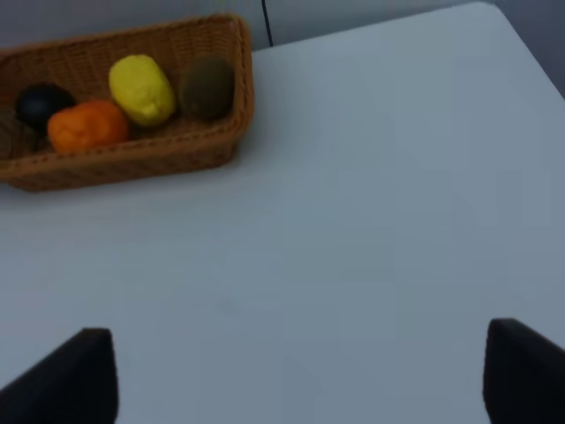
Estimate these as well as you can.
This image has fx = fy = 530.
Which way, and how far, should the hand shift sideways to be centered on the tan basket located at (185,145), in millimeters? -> left 88 mm
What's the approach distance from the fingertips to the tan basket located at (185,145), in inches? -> 14.3 in
